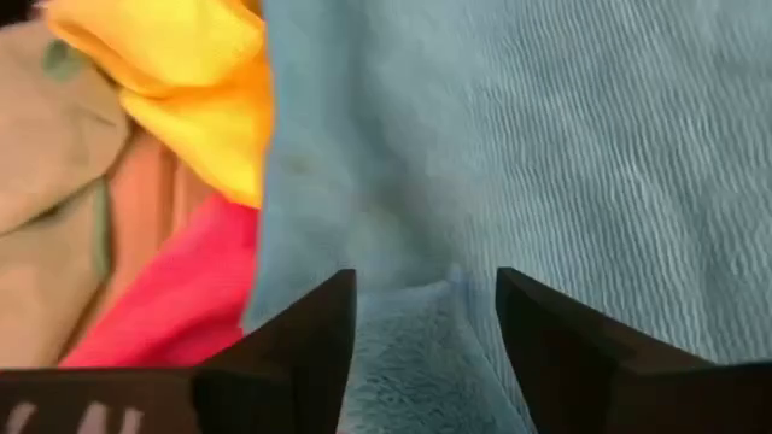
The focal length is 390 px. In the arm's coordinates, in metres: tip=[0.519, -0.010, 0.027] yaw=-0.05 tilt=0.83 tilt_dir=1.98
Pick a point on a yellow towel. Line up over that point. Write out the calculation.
Yellow towel: at (177, 48)
Spot straight below the gripper: (442, 292)
Offset right in the picture ≈ -0.117 m
Offset up in the picture ≈ 0.120 m
Picture right, in the arm's axes = (cos(yaw), sin(yaw)) = (cos(-0.05), sin(-0.05)) = (0.999, -0.050)
Picture up, in the arm's axes = (-sin(yaw), cos(yaw)) = (0.050, 0.999)
Move = offset right × picture right + offset up × picture up = -0.117 × (0.999, -0.050) + 0.120 × (0.050, 0.999) = (-0.111, 0.126) m
Goal = tip + move = (0.519, -0.010) + (-0.111, 0.126) = (0.408, 0.116) m
Length of the move = √((-0.111)² + 0.126²) = 0.168 m
Lined up before the move (within 0.02 m)? 0.168 ≥ 0.02, so no
